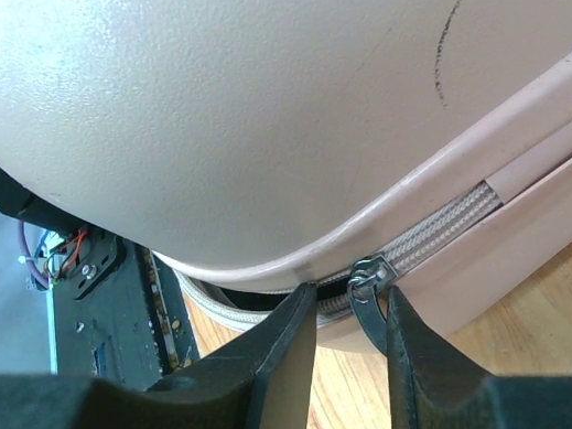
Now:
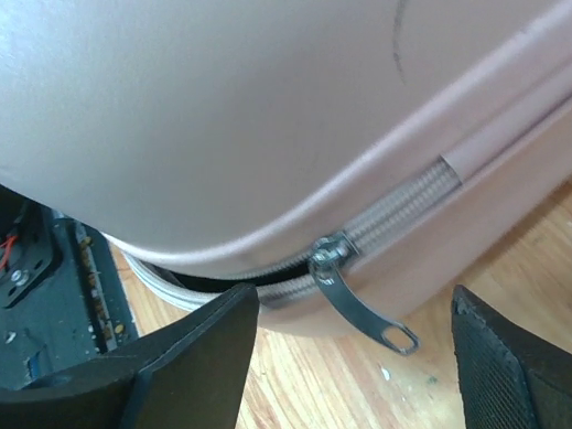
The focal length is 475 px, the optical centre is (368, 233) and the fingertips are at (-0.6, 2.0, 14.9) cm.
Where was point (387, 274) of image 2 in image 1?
[430, 290]
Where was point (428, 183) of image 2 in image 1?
[469, 206]
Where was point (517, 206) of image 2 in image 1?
[571, 227]
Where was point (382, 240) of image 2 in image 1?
[421, 262]
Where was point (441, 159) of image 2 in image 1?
[483, 182]
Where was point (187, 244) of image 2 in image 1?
[232, 262]
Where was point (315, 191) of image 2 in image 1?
[354, 215]
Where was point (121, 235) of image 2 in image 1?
[169, 253]
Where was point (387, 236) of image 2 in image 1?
[426, 257]
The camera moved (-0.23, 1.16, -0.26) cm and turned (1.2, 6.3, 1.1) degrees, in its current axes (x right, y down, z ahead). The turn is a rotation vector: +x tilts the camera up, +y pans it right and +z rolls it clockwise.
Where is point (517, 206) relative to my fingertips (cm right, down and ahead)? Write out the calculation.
In image 1: (571, 227)
Lens distortion: small
Without the rotation = (571, 227) rotated by (-1.2, -6.3, -1.1) degrees = (512, 234)
Shift in y = 234 - 206 = 28 px
Pixels from centre = 234 - 233 = 1 px
Depth = (focal length * move down - pixels from centre * move ahead) / shift = (475 * 1.16 - 1 * (-0.26)) / 28 = (551 - (-0.26)) / 28 = 551.26 / 28 = 19.7 cm
Right of the camera = (x - centre x) * depth / focal length = (517 - 368) * 19.7 / 475 = 6.2 cm
Down from the camera = (y - centre y) * depth / focal length = (206 - 233) * 19.7 / 475 = -1.1 cm
From the fingertips = (right, down, depth) - fingertips = (6.2, -1.1, 19.7) - (-0.6, 2.0, 14.9) = (6.8, -3.1, 4.8) cm
Between the fingers? no
